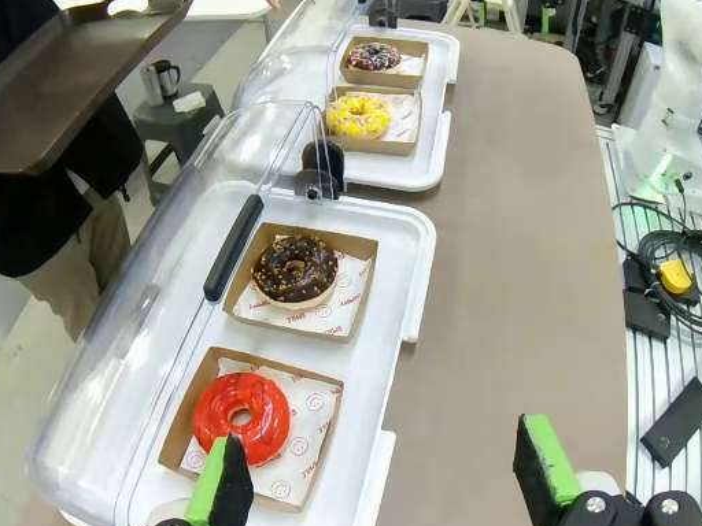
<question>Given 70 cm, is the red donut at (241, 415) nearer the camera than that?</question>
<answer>yep</answer>
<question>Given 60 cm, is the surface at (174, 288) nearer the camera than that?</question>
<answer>yep</answer>
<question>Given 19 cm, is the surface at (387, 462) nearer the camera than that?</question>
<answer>nope</answer>
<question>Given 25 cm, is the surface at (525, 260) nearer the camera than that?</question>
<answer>nope</answer>
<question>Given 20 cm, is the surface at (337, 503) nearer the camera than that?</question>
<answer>nope</answer>
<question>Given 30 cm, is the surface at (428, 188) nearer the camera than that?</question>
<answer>nope</answer>
